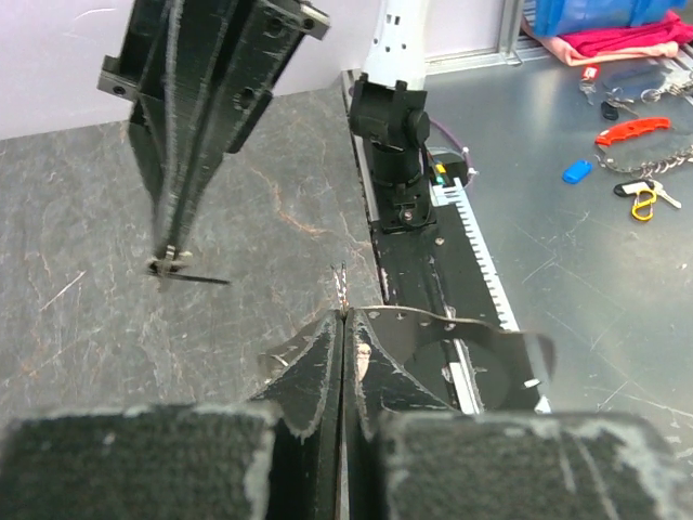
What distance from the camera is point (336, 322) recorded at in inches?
5.33

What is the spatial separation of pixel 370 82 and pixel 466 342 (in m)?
0.30

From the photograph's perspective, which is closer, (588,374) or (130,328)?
(588,374)

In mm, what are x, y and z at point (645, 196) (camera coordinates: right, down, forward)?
(372, -79, 575)

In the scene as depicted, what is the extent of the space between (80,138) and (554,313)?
0.79 metres

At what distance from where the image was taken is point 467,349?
0.47m

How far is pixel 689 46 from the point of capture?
2.586ft

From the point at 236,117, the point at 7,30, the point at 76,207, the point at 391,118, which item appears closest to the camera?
the point at 236,117

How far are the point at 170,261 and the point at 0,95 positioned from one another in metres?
0.84

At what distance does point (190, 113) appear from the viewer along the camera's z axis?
201mm

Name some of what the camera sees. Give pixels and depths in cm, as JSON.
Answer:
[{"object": "metal bench", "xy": [620, 304], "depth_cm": 48.7}]

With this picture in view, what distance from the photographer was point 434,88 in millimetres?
783

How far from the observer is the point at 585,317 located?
48.1 cm

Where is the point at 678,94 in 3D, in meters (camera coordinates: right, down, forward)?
(0.507, -0.252, 0.704)

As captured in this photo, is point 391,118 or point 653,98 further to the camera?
point 653,98

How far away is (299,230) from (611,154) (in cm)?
43.6

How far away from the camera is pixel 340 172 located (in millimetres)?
670

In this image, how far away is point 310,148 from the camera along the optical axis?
0.71 m
